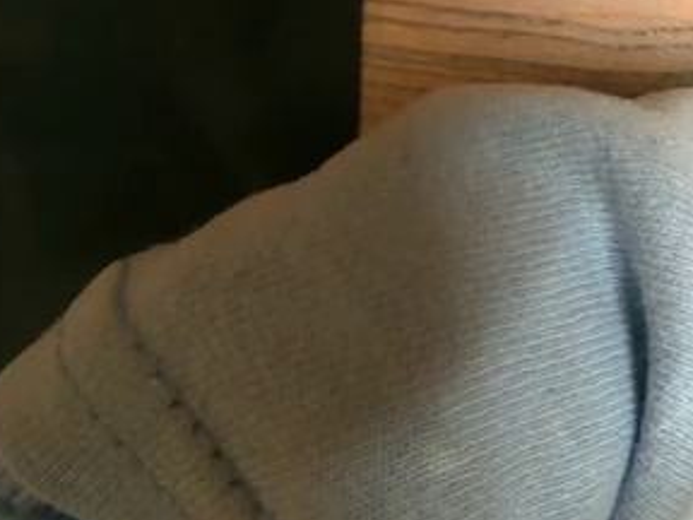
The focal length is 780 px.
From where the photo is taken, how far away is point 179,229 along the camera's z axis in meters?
0.22

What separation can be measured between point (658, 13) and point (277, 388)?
0.530 feet

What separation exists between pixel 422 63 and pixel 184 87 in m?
0.06

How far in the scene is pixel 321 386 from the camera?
0.08m

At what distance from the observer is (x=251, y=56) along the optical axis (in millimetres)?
206

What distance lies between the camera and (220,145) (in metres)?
0.21

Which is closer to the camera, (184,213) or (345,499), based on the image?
(345,499)

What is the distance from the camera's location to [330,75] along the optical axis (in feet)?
0.68

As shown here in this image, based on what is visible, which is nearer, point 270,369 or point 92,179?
point 270,369

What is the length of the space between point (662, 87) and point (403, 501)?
16.3 cm

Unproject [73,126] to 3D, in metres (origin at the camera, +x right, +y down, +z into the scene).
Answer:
(-0.068, -0.034, 0.214)

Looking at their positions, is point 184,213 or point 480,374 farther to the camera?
point 184,213

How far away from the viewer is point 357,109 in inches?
8.35

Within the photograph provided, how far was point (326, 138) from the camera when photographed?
20.9cm

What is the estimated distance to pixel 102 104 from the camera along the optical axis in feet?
0.69

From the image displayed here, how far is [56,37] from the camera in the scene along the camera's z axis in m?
0.21

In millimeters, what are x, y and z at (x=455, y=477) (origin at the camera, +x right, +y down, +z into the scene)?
(11, 22, 78)

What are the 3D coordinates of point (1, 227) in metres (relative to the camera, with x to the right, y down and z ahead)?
(-0.090, -0.008, 0.224)

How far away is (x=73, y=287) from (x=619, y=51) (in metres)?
0.16

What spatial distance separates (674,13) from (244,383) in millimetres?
164
